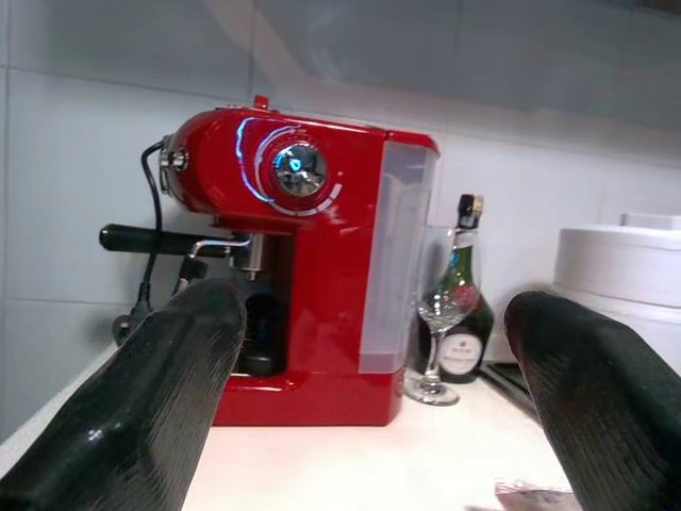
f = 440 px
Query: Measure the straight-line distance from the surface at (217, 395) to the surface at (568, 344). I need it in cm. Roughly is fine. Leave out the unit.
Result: 7
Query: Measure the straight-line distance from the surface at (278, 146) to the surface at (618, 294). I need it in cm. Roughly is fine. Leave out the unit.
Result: 38
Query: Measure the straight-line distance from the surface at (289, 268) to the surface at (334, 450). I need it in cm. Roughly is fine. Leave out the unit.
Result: 16
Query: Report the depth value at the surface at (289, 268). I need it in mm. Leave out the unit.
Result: 399
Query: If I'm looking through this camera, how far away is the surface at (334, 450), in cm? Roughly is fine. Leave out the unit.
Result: 37
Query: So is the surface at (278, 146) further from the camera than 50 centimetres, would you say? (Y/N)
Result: N
